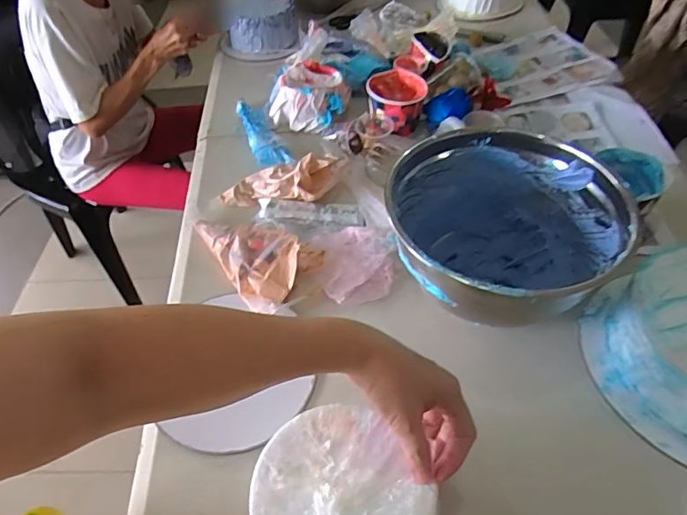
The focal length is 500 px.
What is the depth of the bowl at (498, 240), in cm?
57.9
